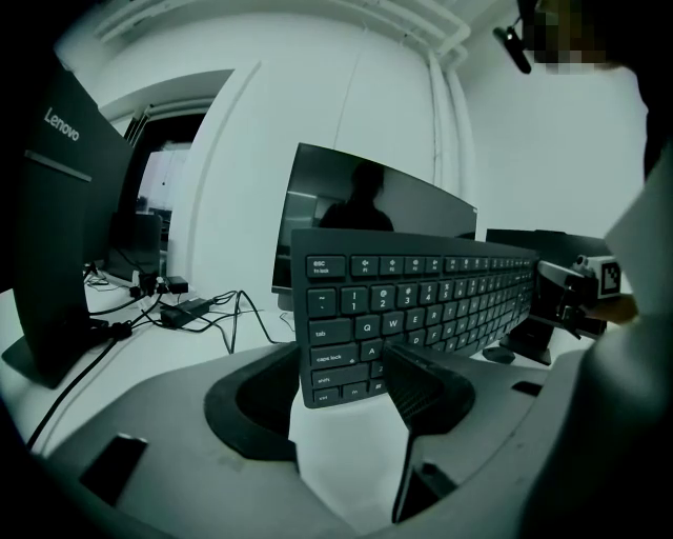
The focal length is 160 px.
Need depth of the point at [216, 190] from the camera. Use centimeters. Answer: The point at [216, 190] sits about 45.8 centimeters away.
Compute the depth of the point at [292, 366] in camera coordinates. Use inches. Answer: I'd estimate 3.0 inches.
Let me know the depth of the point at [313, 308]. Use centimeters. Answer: About 8.7 centimeters.
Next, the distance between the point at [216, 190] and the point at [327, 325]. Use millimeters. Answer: Around 661 millimeters, point to point.
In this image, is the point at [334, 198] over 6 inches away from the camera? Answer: Yes.
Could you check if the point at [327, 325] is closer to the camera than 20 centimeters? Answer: Yes.
